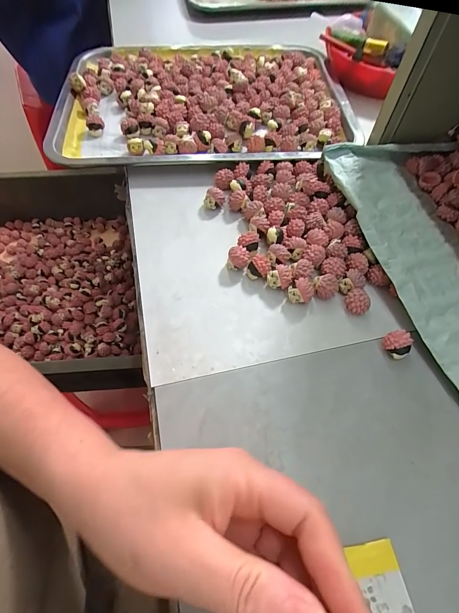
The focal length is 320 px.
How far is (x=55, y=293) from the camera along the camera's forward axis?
579 millimetres

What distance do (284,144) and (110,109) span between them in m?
0.234

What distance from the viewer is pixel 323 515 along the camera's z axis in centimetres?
13.8

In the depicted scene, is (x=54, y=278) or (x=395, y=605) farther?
(x=54, y=278)

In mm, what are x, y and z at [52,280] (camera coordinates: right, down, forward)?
(-343, -51, 614)

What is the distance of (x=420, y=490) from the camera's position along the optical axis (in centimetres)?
20.1

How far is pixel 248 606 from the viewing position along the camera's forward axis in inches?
4.72

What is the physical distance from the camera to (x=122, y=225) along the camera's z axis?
72.5 centimetres

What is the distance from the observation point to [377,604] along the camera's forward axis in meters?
0.173

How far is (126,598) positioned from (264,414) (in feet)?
0.632

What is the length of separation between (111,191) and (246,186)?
496mm

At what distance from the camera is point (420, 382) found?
0.775 ft

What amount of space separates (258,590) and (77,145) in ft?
1.451

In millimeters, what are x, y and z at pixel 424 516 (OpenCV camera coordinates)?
(119, 128, 194)

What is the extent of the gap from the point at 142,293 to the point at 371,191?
23.3 centimetres

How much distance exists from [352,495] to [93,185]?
0.754 m

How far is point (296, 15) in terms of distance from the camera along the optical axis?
0.577 meters

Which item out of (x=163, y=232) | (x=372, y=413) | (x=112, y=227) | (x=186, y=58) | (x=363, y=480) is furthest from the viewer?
(x=112, y=227)

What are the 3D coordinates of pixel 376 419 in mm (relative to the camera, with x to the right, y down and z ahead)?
(102, 79, 221)

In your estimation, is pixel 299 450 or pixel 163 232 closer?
pixel 299 450

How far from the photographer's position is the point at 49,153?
340mm

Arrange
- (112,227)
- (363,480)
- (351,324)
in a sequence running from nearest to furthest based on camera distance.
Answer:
(363,480) < (351,324) < (112,227)

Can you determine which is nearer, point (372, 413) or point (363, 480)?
point (363, 480)
